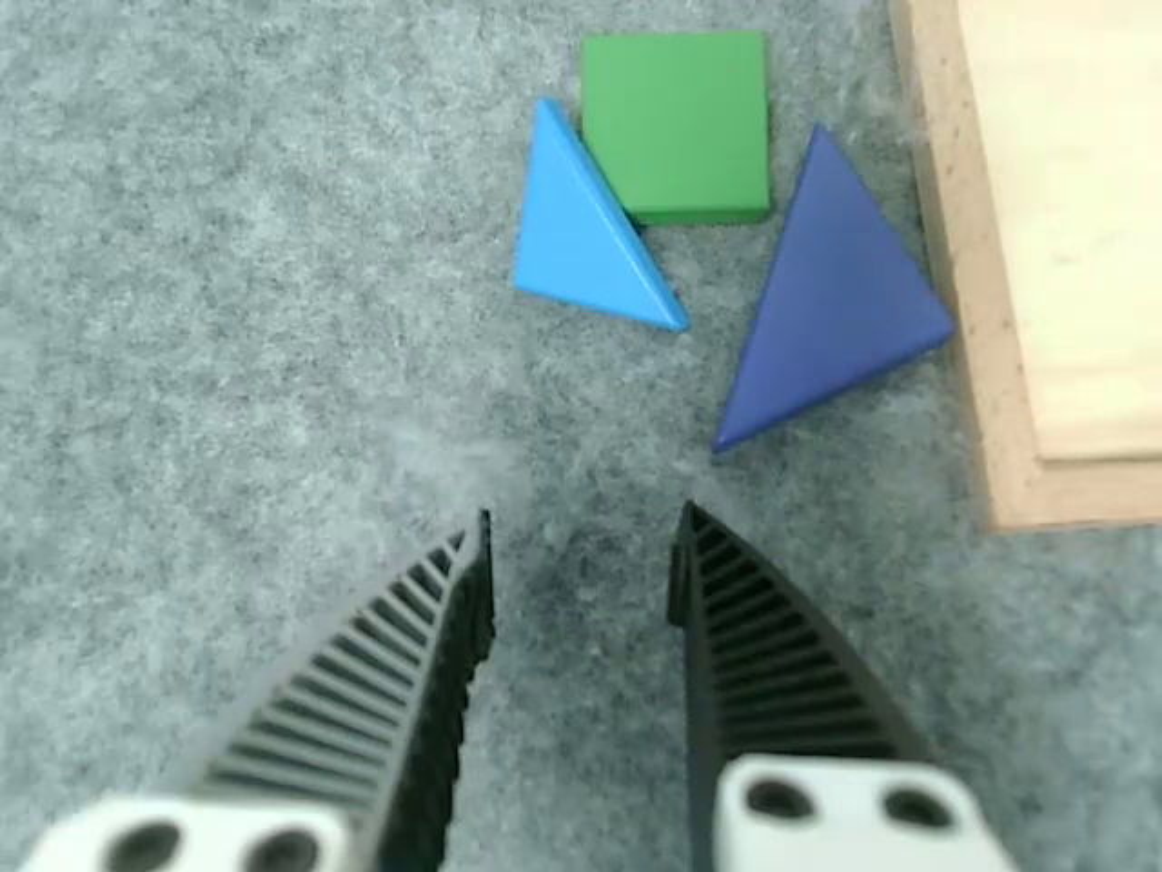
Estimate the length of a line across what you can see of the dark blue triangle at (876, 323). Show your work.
Physical size ≈ 3.3 cm
Edges: (764, 287), (942, 345)
Apparent size = √((942 - 764)² + (345 - 287)²) = 187 px
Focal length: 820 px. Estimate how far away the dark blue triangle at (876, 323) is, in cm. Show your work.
Distance = focal length · physical size / apparent size = 820 · 3.3 / 187 = 14.5 cm
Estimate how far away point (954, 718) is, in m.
0.141
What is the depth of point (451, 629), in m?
0.107
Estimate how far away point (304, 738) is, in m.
0.088
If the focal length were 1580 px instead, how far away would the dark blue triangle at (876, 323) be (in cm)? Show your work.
Distance = focal length · physical size / apparent size = 1580 · 3.3 / 187 = 27.9 cm
